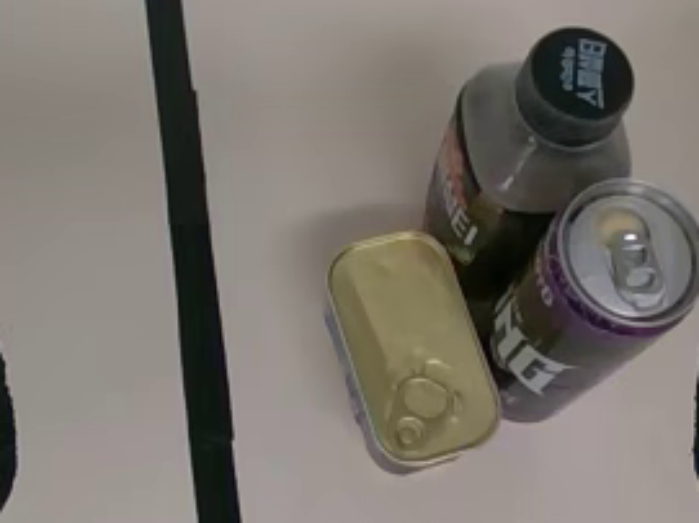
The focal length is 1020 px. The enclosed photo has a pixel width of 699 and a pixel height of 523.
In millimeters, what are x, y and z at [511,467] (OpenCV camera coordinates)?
(76, 96, 466)

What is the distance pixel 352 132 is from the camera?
0.521 m

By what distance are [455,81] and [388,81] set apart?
0.036 m

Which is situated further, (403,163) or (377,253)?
(403,163)

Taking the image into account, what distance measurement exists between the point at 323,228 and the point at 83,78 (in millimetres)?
142

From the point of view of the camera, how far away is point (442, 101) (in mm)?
533

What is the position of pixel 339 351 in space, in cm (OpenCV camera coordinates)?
(-0.4, 4.2, 47.7)

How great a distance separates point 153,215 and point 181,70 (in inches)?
3.17

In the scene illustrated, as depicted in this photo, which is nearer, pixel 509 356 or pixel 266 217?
pixel 509 356

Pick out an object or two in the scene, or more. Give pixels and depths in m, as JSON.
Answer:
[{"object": "bottle", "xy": [535, 161], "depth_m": 0.372}]

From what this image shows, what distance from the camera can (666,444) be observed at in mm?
478

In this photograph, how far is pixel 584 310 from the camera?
0.340m

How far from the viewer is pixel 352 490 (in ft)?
1.494

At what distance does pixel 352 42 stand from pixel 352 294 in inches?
6.46

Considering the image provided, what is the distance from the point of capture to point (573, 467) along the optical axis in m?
0.469

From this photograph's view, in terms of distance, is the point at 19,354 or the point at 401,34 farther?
the point at 401,34

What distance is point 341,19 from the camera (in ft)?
1.785

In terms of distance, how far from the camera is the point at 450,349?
433 mm
